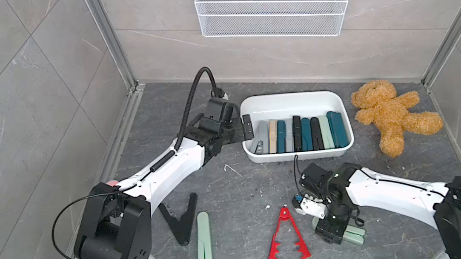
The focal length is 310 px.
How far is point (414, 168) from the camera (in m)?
0.994
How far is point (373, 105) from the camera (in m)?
1.080
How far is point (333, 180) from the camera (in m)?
0.643
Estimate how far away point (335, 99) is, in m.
1.094
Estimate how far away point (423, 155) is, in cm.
103.1
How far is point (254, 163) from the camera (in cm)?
99.1
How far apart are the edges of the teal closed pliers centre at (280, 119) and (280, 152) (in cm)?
12.1
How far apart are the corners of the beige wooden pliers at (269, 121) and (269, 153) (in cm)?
11.3
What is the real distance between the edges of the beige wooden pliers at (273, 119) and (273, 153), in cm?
12.4
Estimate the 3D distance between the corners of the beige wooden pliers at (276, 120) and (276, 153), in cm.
12.1
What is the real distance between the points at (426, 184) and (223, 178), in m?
0.611
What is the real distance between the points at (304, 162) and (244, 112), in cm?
27.8
